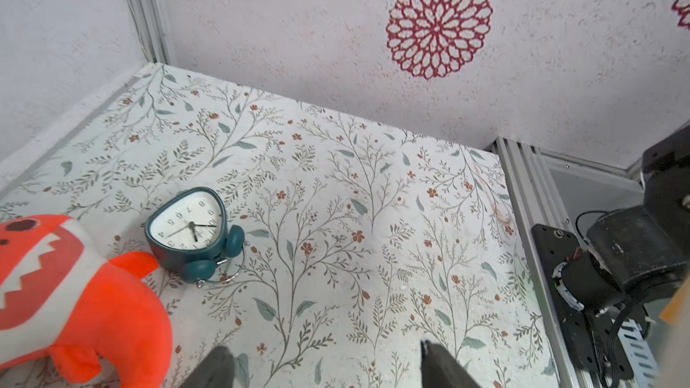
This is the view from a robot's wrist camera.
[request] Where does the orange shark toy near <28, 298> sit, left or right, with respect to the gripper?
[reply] Left, as far as I can tell.
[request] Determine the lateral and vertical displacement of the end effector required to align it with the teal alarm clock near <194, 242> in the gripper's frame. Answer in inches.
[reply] In gripper coordinates, pointing the fingers straight at the teal alarm clock near <194, 242> calls for a shift of 6.0 in left and 4.1 in down.
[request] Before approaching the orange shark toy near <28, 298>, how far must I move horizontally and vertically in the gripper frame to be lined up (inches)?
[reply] The gripper should go 9.2 in left and 3.3 in down.
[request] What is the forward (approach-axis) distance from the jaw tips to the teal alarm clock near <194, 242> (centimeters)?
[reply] 20.1 cm from the fingertips.
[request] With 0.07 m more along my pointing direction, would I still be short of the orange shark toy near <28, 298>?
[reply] Yes
